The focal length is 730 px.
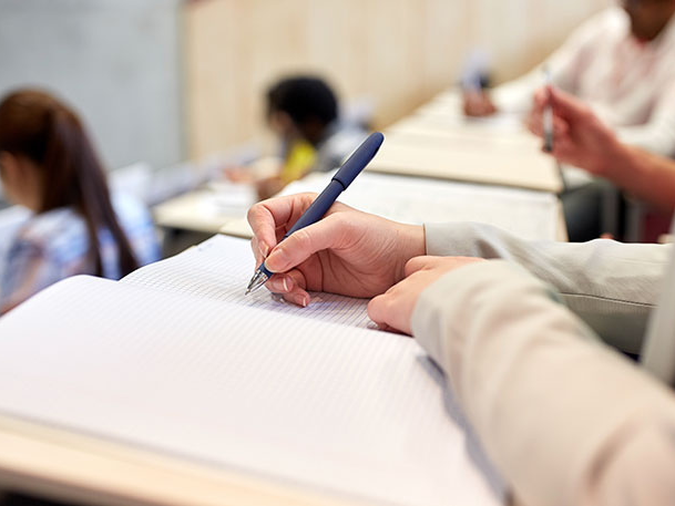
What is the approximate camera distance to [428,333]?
1.77 ft

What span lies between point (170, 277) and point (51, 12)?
16.5ft

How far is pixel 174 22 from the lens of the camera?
5.17 metres

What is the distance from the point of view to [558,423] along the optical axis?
0.39 m

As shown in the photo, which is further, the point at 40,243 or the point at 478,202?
the point at 40,243

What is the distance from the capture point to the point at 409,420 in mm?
481

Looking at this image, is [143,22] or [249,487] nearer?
[249,487]

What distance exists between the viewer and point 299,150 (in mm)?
3613

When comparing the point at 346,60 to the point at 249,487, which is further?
the point at 346,60

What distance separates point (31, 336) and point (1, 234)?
2.07m

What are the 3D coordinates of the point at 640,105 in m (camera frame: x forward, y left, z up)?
(2.26, -0.96, 0.47)

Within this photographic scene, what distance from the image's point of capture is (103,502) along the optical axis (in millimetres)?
412

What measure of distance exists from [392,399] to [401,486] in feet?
0.31

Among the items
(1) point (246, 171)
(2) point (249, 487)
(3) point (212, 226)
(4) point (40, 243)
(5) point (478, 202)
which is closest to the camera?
(2) point (249, 487)

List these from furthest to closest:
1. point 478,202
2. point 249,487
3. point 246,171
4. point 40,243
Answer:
point 246,171
point 40,243
point 478,202
point 249,487

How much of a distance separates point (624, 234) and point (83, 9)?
4481 mm

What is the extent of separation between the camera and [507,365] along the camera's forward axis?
0.44 m

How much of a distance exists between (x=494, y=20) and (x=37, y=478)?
191 inches

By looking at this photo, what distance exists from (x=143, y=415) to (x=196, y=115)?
5090 mm

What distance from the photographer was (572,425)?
0.39 meters

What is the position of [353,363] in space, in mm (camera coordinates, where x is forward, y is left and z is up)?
(541, -12, -82)

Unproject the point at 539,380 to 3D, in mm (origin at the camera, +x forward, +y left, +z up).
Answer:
(415, -116, -73)

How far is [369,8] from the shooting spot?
4960mm
